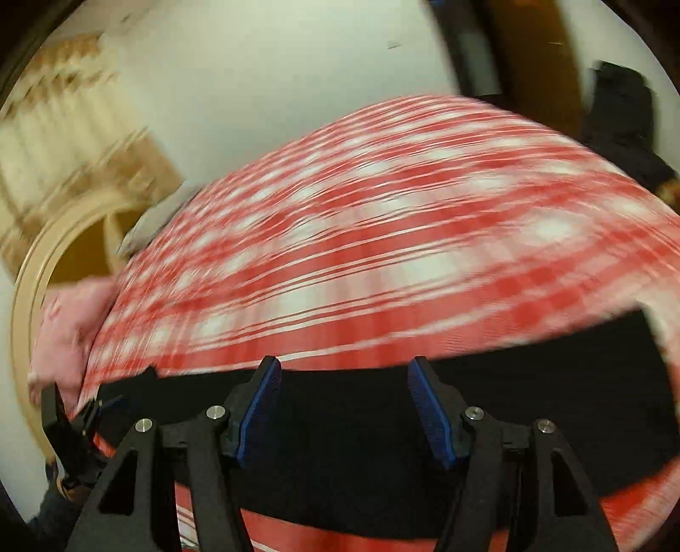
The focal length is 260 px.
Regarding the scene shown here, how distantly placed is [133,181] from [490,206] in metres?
1.879

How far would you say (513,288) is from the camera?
206mm

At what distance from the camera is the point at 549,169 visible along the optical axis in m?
0.306

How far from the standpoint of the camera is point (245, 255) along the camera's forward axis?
491 millimetres

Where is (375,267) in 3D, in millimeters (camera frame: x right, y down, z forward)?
(40, -30, 315)

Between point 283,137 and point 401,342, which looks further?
point 283,137

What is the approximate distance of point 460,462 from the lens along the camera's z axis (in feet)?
0.191

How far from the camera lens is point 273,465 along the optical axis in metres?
0.183

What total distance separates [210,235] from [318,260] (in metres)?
0.466

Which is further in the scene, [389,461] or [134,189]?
[134,189]

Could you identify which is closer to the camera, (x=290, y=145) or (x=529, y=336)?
(x=529, y=336)

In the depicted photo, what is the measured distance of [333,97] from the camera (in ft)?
5.562

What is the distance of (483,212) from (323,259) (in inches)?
9.23

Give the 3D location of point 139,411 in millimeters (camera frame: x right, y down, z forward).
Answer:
(-329, 193, 293)

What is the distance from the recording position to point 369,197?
44.1 cm

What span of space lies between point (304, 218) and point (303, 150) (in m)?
0.648

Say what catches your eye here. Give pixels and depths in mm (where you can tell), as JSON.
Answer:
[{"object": "curved headboard", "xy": [34, 276]}, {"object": "checked sheet", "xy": [383, 255], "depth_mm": 325}, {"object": "pants", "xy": [531, 404]}, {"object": "pink cloth", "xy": [72, 331]}]

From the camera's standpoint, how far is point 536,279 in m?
0.197
